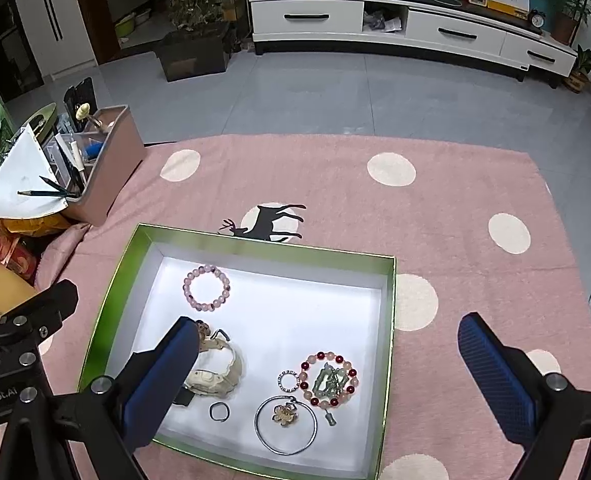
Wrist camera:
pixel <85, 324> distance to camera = 33.4 centimetres
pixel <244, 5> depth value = 143.6 centimetres
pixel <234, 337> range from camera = 32.0 centimetres
